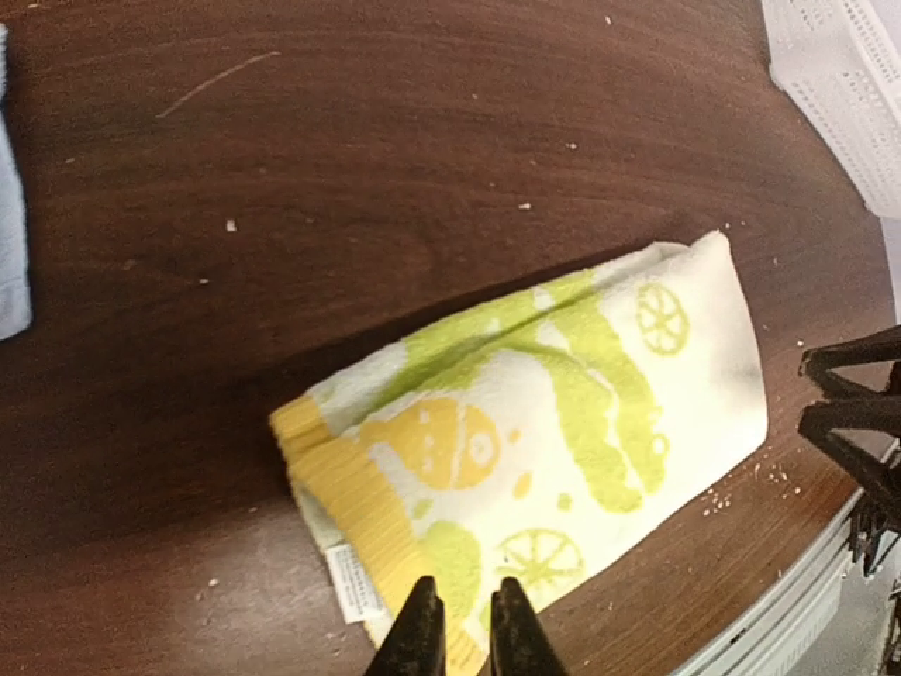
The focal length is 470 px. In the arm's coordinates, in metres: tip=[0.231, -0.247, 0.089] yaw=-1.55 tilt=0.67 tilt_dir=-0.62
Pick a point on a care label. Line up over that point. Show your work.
Care label: at (361, 604)
Spot straight below the gripper: (404, 542)
Error right in the image ≈ -0.010 m
Error up in the image ≈ -0.029 m
Image right, in the arm's axes = (cos(yaw), sin(yaw)) = (cos(-1.55), sin(-1.55)) = (0.021, -1.000)
Image up, in the arm's axes = (-sin(yaw), cos(yaw)) = (1.000, 0.021)
Move = error right · image right + error up · image up = -0.010 · (0.021, -1.000) + (-0.029) · (1.000, 0.021) = (-0.029, 0.009) m
New position = tip + move = (0.231, -0.247) + (-0.029, 0.009) = (0.202, -0.238) m
Distance to move = √((-0.029)² + 0.009²) = 0.030 m
Lined up to begin with (within 0.02 m)? 0.030 ≥ 0.02, so no
